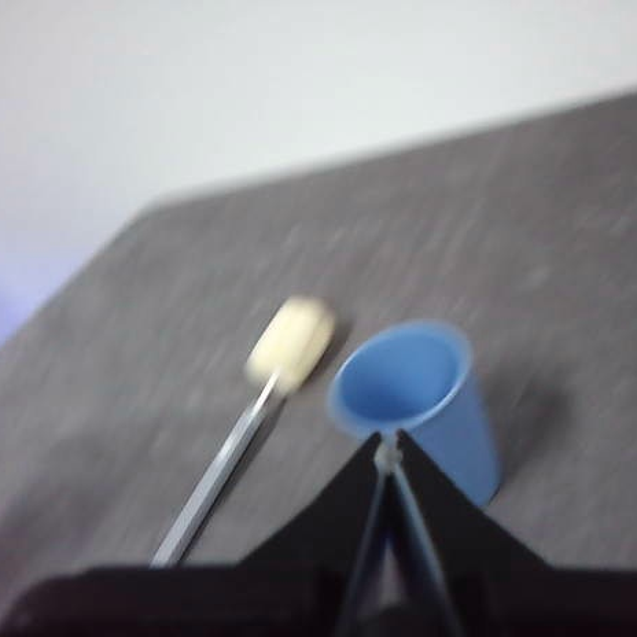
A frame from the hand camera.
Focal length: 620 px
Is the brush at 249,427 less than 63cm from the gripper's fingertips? yes
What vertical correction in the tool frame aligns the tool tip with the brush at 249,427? Shift 19.5cm down.
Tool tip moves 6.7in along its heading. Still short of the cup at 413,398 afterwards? yes
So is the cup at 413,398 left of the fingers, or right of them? Right, no doubt.
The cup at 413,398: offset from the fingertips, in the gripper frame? Shift 1.7cm right, 12.0cm down and 24.9cm forward.
